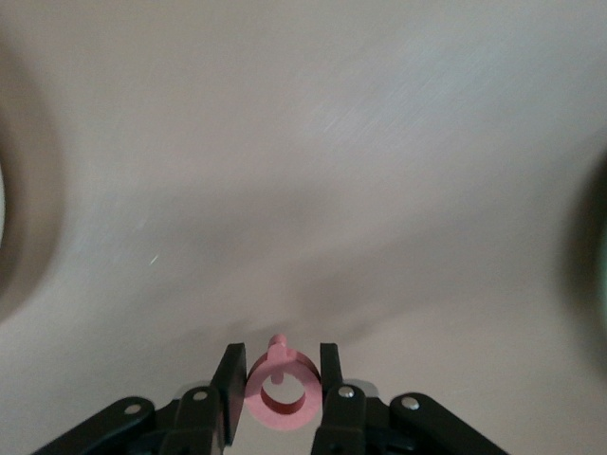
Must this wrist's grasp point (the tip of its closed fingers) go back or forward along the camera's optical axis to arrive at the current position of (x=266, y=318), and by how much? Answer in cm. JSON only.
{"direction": "forward", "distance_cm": 4.4}

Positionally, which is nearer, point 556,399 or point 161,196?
point 161,196

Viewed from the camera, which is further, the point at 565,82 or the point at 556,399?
the point at 556,399

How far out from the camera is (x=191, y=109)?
0.189 meters

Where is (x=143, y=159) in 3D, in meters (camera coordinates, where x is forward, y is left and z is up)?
(0.192, 0.085, 0.036)

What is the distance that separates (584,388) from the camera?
8.69 inches

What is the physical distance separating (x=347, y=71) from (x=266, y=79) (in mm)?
42

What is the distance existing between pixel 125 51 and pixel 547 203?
238 millimetres

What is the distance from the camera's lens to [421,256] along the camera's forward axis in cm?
20.5

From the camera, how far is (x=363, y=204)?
0.199 meters

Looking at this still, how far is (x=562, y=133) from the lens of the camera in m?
0.197

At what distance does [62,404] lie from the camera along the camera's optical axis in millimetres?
211

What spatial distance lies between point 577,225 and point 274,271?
171 millimetres

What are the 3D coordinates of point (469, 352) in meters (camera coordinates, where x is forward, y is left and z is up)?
(0.215, -0.097, -0.073)

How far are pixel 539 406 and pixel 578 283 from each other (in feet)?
0.260

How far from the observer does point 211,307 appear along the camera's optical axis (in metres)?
0.205

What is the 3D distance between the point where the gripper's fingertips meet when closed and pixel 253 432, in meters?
0.085

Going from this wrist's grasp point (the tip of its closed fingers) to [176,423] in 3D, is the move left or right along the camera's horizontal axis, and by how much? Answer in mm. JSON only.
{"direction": "left", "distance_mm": 24}

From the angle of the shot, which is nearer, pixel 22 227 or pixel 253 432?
pixel 22 227

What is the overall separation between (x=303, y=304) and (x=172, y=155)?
10.8 centimetres

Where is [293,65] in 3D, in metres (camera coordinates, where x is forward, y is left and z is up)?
(0.187, 0.006, 0.084)

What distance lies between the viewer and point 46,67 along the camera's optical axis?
0.600 ft

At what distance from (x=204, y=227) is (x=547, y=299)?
199mm

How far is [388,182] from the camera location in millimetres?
198

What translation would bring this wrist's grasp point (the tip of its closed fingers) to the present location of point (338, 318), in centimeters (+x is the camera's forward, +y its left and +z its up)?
(4.5, -2.9, 0.9)
